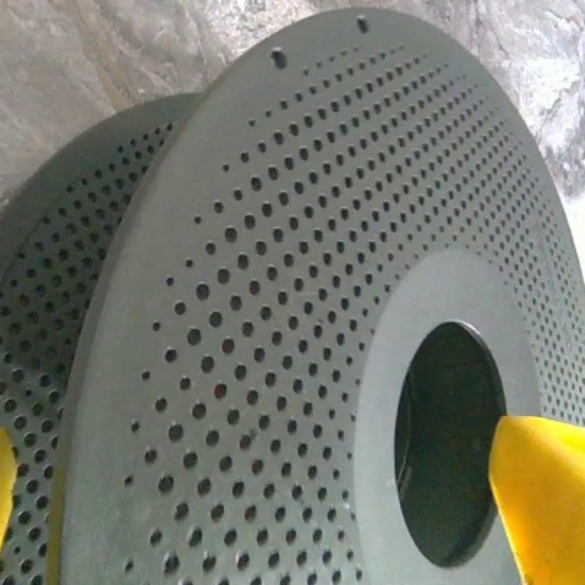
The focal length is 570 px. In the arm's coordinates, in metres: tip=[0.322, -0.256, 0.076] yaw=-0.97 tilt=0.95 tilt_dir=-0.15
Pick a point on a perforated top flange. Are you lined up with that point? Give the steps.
Perforated top flange: pixel (291, 327)
Where the gripper would land if it went straight down: (247, 453)
Error right in the picture ~ 0.003 m
Error up in the picture ~ 0.021 m
Picture right, in the arm's axes = (cos(yaw), sin(yaw)) = (cos(-0.97), sin(-0.97)) = (0.565, -0.825)
Picture up, in the arm's axes = (-sin(yaw), cos(yaw)) = (0.825, 0.565)
Move = error right * picture right + error up * picture up = 0.003 * (0.565, -0.825) + 0.021 * (0.825, 0.565) = (0.019, 0.009) m
Target = tip + move = (0.322, -0.256) + (0.019, 0.009) = (0.341, -0.247) m
Distance to move = sqrt(0.019**2 + 0.009**2) = 0.021 m
Lined up (within 0.02 m)? 0.021 >= 0.02, so no
